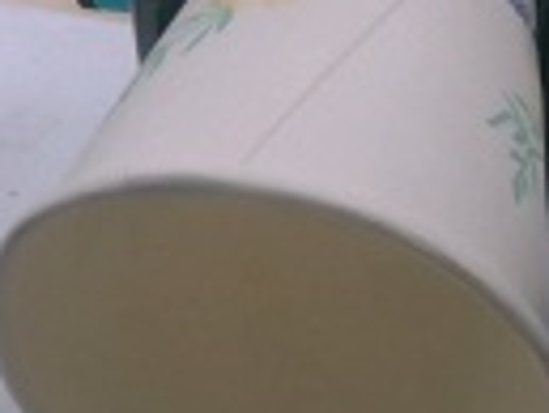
<question>Straight-line distance, the spot at column 151, row 219 to the spot at column 168, row 355 (cm)?</question>
<answer>1.6 cm.</answer>
<question>How much distance separates the camera from the spot at column 529, row 359 (cm)?</question>
<answer>9.3 cm.</answer>
<question>What's the camera's distance to the spot at column 168, row 355 (cm)?</question>
<answer>8.6 cm.</answer>
<question>What's the length of the vector from the spot at column 529, row 359 to the spot at column 287, row 402 (cm)?</question>
<answer>2.5 cm.</answer>
<question>What distance separates the spot at column 304, row 270 from the camera (cm)?</question>
<answer>7.7 cm.</answer>
<question>How far is the spot at column 121, row 48 from where the picture was taken (cm)?</question>
<answer>50.1 cm.</answer>
<question>Give the 3D distance separating the spot at column 304, row 270 and the spot at column 121, row 48. I need it in cm.</question>
<answer>44.2 cm.</answer>
<question>Which lies at the greater depth: the spot at column 287, row 402 or the spot at column 151, row 219?</question>
<answer>The spot at column 287, row 402.</answer>
